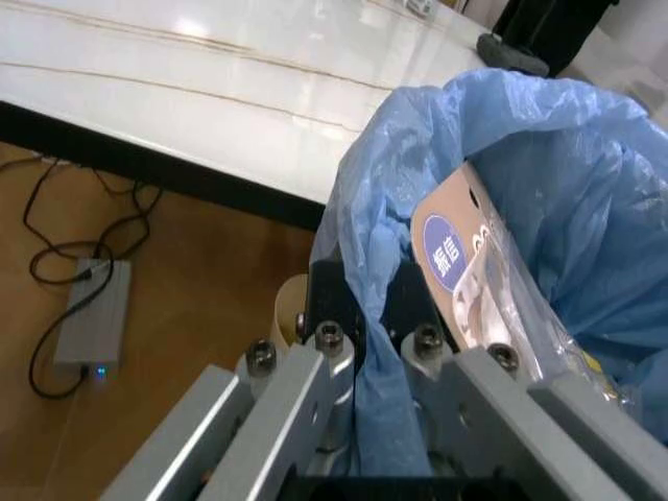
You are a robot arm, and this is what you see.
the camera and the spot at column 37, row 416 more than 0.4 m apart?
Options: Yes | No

Yes

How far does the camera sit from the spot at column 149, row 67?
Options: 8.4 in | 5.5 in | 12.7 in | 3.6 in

12.7 in

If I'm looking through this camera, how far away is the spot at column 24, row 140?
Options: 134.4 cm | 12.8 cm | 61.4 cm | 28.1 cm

28.1 cm

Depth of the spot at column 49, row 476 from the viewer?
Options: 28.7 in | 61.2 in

28.7 in

